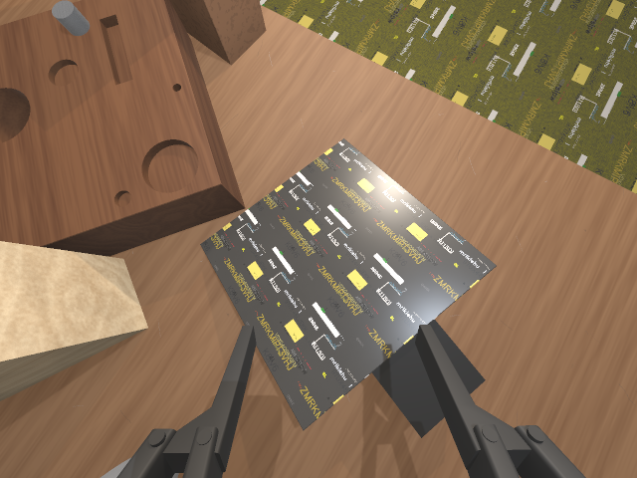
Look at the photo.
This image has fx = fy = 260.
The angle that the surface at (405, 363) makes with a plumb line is 90°.
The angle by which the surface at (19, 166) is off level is 0°.
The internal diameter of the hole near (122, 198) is 1.3 centimetres.
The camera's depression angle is 79°.
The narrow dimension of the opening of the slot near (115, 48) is 1.5 centimetres.
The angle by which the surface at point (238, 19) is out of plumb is 0°.
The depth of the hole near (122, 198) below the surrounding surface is 0.5 centimetres.
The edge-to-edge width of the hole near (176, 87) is 0.7 centimetres.
